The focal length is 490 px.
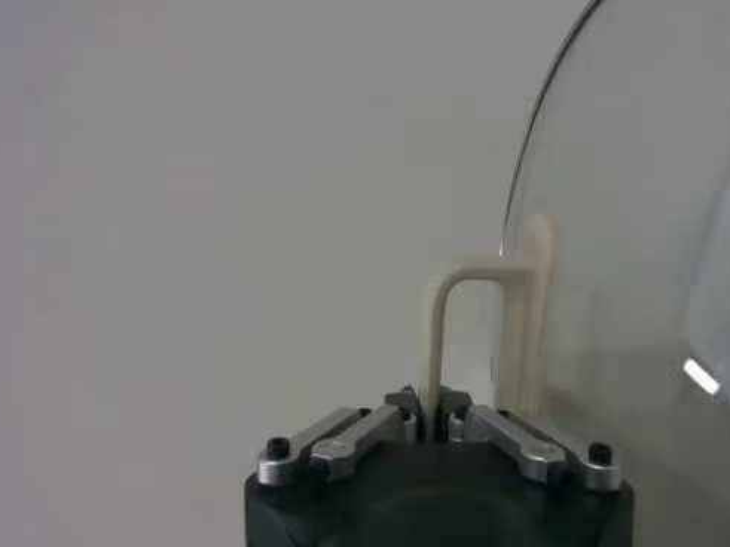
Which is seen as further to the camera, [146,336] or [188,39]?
[146,336]

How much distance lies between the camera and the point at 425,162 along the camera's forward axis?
483 mm

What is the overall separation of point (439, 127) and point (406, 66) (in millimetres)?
65

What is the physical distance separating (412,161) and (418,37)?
4.45 inches

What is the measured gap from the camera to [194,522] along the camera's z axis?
0.563 meters

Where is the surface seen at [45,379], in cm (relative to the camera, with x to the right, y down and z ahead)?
(-34.2, 11.4, 55.3)

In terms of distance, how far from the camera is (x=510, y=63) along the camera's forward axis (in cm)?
45.0

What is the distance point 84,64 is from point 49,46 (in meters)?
0.035

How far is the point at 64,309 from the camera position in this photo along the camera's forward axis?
21.15 inches

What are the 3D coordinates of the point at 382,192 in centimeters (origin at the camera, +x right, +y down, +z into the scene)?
(1.9, -8.1, 49.0)

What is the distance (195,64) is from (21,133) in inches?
7.48

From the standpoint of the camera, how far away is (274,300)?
51.5cm

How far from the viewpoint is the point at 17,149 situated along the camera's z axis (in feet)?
1.691

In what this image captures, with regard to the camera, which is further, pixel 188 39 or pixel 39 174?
pixel 39 174

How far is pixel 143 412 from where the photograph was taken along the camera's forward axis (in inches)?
21.57

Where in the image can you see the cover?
(672, 268)

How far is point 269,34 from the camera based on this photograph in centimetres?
46.9

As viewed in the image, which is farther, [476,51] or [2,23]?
[2,23]
